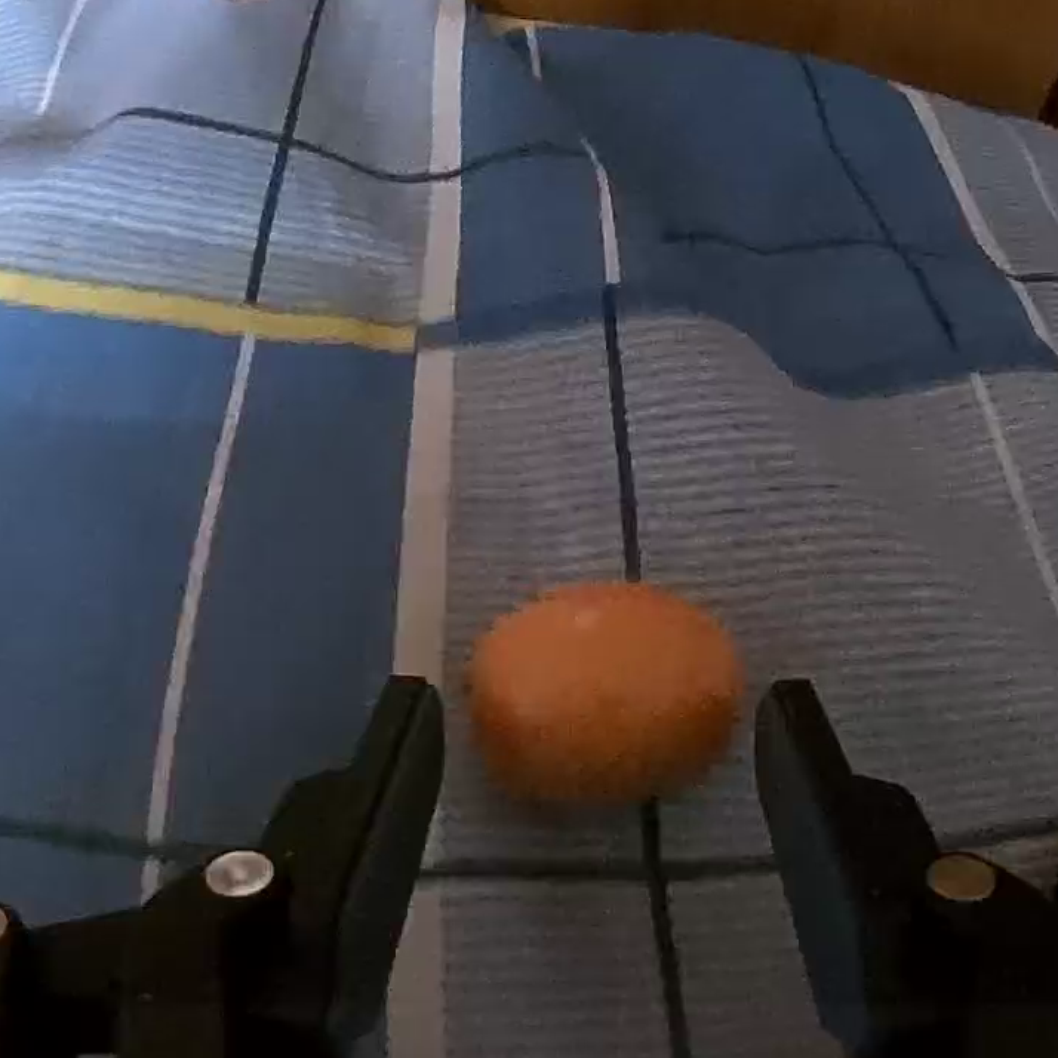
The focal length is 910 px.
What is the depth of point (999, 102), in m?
0.33
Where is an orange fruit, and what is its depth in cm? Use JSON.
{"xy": [605, 695], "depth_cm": 11.9}
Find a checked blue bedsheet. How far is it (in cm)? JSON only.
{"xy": [900, 348], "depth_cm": 20.4}
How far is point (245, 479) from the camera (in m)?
0.16
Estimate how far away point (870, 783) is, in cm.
9.3
